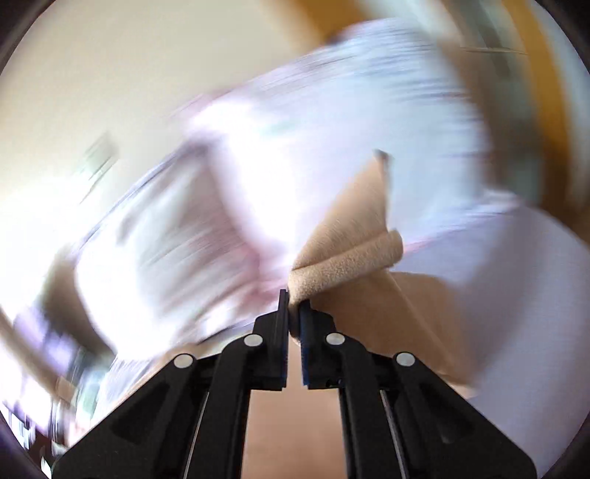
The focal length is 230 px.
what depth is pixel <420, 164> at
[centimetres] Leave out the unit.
27.6

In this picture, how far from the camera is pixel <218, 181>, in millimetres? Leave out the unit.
359

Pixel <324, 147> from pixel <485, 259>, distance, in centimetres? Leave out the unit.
29.2

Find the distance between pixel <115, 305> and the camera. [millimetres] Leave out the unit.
408

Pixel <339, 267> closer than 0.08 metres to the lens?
Nope.

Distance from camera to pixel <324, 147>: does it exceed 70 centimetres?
Nope.

